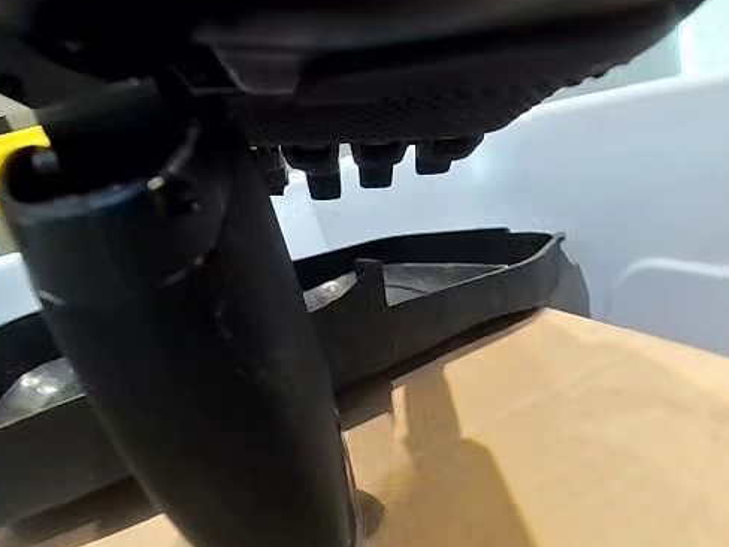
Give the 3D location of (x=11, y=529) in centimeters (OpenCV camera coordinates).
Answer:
(-10.6, 7.7, 12.3)

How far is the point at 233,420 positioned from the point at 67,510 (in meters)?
0.110

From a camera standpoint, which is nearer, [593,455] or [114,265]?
[114,265]

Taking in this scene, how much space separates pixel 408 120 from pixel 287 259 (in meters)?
0.028

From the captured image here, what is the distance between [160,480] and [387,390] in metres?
0.101

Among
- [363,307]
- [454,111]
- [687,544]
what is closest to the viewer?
[454,111]

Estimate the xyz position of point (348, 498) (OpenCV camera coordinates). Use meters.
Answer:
(-0.003, 0.040, 0.077)

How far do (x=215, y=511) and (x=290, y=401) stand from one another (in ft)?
0.066

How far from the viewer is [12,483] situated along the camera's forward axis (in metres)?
0.115

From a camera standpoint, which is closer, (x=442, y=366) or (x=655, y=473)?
(x=655, y=473)

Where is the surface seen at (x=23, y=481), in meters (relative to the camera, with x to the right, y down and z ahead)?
(-0.095, 0.058, 0.116)

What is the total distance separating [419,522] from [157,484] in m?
0.071

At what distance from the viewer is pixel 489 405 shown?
0.139 metres

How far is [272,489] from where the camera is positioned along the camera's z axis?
6.3cm

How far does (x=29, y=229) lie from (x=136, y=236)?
11 millimetres

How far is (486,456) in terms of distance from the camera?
12.1 centimetres

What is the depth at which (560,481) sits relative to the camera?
0.111 m

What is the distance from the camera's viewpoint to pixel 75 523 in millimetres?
119

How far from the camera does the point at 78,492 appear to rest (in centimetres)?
12.0

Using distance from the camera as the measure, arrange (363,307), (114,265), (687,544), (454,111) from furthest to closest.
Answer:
(363,307) → (687,544) → (454,111) → (114,265)

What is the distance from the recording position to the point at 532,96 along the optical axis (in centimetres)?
6.6

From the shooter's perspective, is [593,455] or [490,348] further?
[490,348]

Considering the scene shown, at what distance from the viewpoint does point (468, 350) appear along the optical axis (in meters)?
0.167
